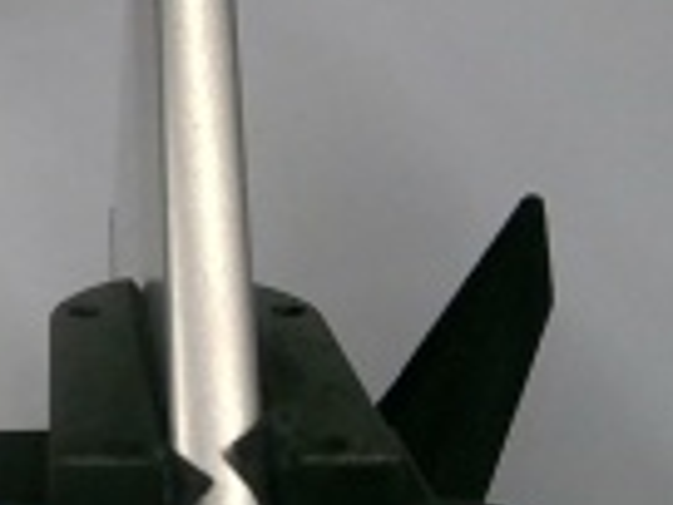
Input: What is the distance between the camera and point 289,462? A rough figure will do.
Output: 8 cm.
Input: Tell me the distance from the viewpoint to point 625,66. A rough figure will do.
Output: 34 cm.
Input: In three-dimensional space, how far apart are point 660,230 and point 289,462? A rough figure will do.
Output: 26 cm.
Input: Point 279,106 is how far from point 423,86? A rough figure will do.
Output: 4 cm.
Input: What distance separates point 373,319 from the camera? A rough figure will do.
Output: 30 cm.
